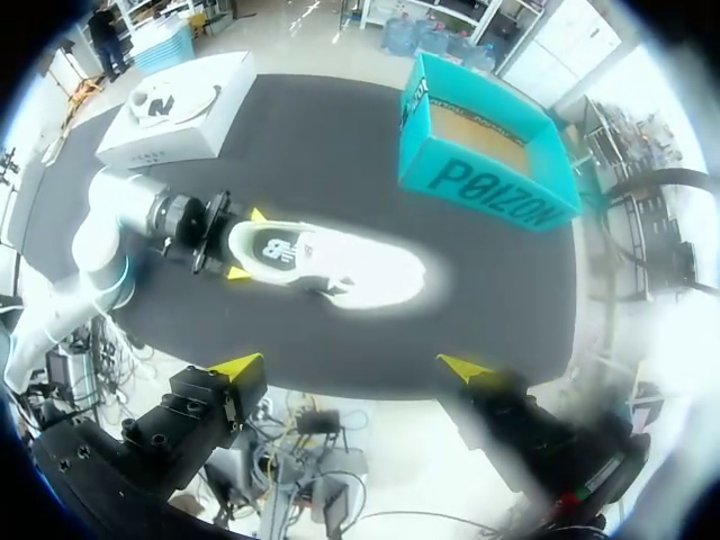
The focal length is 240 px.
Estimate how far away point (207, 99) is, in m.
0.362
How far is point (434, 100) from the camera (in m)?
0.456
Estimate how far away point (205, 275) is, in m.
0.362
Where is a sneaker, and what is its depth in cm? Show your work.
Location: (327, 264)
Endpoints: (318, 291), (335, 229)
Span in the image = √((335 − 318)² + (291 − 229)²) = 64 px
Real span ≈ 8.9 cm
Distance from the camera = focal length × real span / span in the image = 240 × 8.9 / 64 = 33.4 cm
